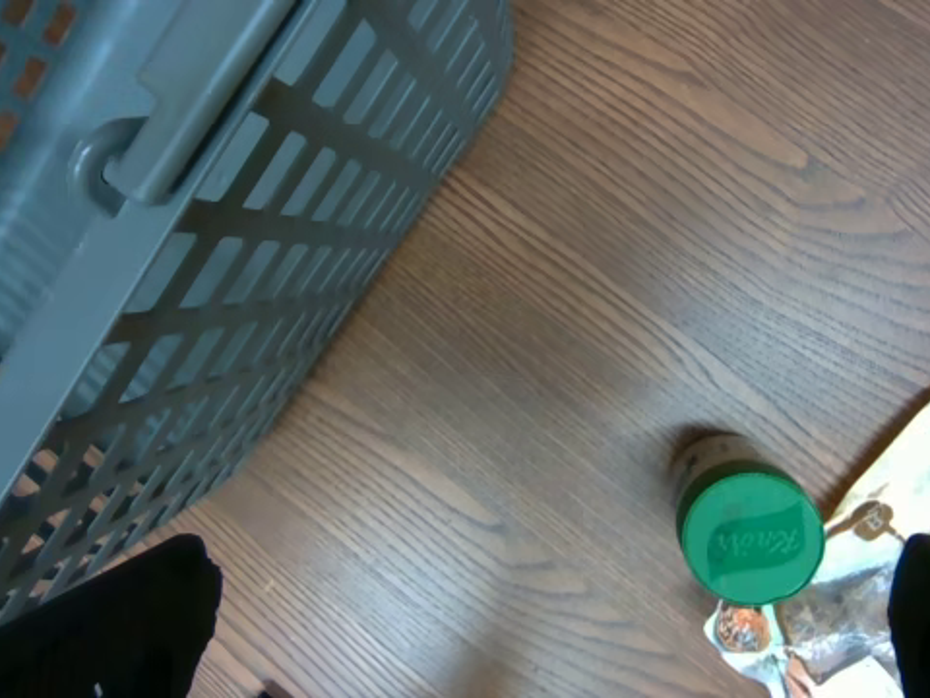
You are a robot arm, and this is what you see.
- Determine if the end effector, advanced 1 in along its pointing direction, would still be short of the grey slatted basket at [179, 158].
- Yes.
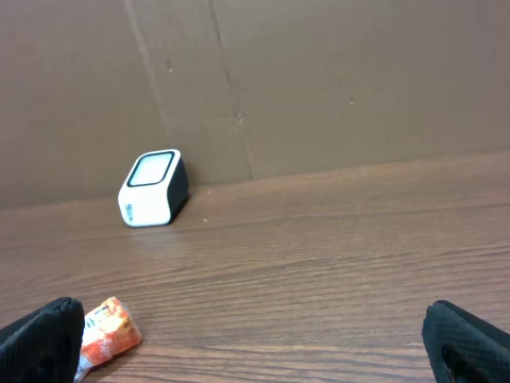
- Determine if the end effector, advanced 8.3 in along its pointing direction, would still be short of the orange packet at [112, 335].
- No.
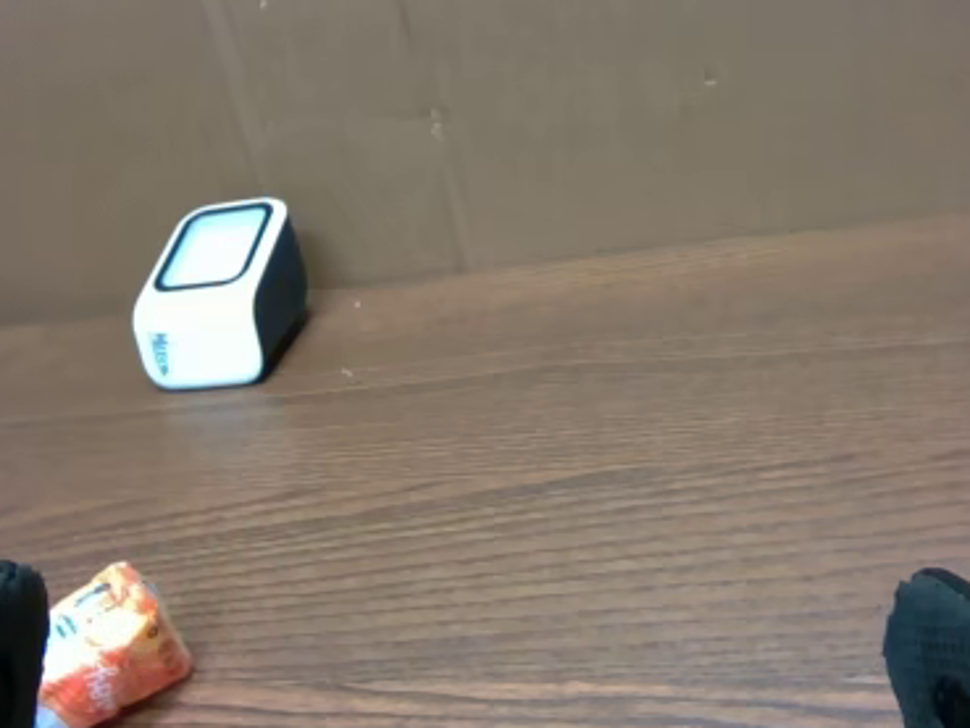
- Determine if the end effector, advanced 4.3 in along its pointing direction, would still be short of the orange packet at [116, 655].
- Yes.
